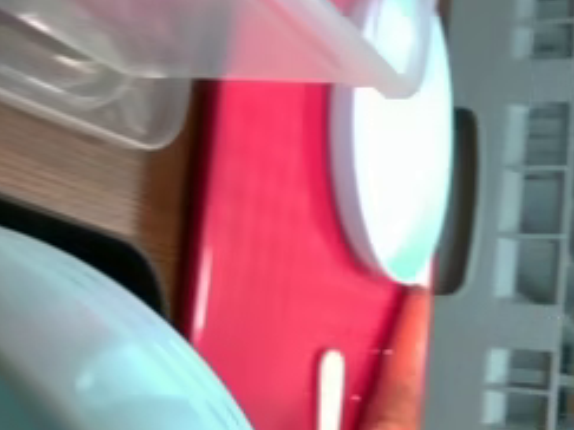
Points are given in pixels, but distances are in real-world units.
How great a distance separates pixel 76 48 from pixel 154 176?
6.4 centimetres

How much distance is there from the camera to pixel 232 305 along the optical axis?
0.328 metres

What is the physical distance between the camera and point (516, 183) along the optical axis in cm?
57.6

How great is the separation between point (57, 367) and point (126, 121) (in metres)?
0.194

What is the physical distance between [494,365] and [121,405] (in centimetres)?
51.5

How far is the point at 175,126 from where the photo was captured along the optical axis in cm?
28.3

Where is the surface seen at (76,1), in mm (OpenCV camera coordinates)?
(-51, -52, 194)

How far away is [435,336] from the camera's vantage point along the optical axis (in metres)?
0.576

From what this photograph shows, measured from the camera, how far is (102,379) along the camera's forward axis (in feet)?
0.266

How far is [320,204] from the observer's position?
1.323 ft

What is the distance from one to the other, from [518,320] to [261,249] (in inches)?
11.16

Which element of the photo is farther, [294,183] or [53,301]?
[294,183]

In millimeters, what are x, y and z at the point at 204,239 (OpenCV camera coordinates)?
(-32, 10, 303)

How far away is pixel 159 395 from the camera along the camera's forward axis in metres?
0.088

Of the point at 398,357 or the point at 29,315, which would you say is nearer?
the point at 29,315

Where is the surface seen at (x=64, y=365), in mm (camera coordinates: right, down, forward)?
(-23, 15, 78)

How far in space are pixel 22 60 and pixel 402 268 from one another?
1.020 ft

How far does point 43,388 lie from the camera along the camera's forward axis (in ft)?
0.235

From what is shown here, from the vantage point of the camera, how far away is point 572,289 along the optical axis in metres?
0.728

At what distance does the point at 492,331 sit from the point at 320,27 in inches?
17.36

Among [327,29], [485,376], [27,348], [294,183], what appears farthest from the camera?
[485,376]

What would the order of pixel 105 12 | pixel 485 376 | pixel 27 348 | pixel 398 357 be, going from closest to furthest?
pixel 27 348 → pixel 105 12 → pixel 398 357 → pixel 485 376

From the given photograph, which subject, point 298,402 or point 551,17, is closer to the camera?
point 298,402
